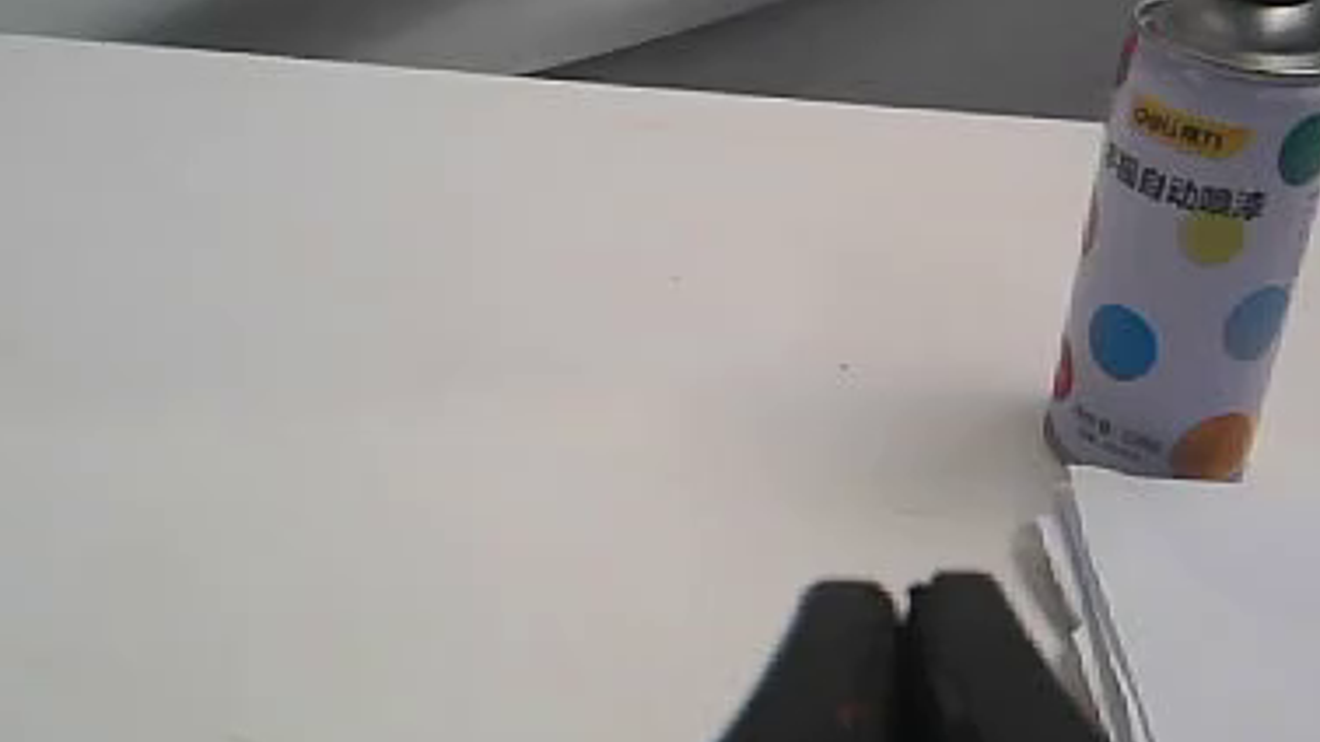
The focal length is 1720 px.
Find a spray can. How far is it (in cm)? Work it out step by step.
Pixel: (1230, 92)
Opposite edges: (1100, 167), (1311, 216)
Apparent size = sqrt((1311 - 1100)**2 + (216 - 167)**2) = 217 px
Physical size ~ 5.7 cm
Depth = focal length * physical size / apparent size = 1720 * 5.7 / 217 = 45.2 cm
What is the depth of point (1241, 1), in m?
0.432
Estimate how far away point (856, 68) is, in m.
0.972
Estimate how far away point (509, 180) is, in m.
0.611
